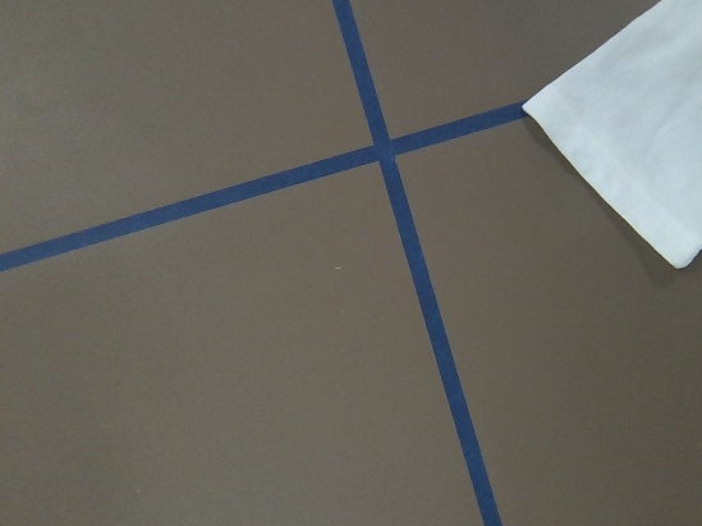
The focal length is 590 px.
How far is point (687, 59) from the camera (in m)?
0.347
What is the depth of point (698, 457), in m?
0.337
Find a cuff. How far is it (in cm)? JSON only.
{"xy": [618, 188], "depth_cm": 34.4}
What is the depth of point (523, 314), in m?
0.343
